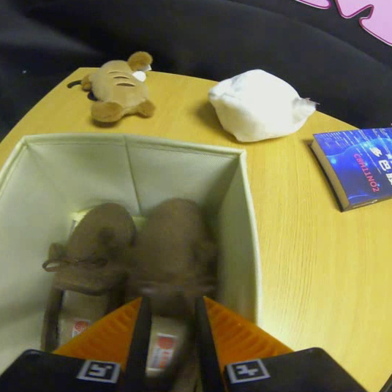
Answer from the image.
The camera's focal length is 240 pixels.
Q1. what depth is the open storage box at (11, 226) at
In m, please. Number only.
A1. 0.154

Q2. Need to know if pixel (320, 321) is further from the camera than pixel (224, 157). (yes/no)
A2. yes

Q3. Does the desk at (347, 278) fall at a range of less than 0.5 m from the camera? (yes/no)
A3. yes

Q4. What's the distance from my viewpoint to pixel (2, 109) (m)? Number only.
A4. 0.562

Q5. Compared to pixel (265, 338), how much farther from the lens is pixel (176, 167) (m)? Number only.
A5. 0.113

Q6. which is nearer, pixel (225, 75) or pixel (370, 149)
A6. pixel (370, 149)

Q7. How far apart are the open storage box at (11, 226) and the desk at (347, 278) in real space, point to point (m)? Number only.
A7. 0.440

Q8. How far would I have to move to get from pixel (176, 167) to pixel (265, 338) in a straight line (m)? Number only.
A8. 0.158

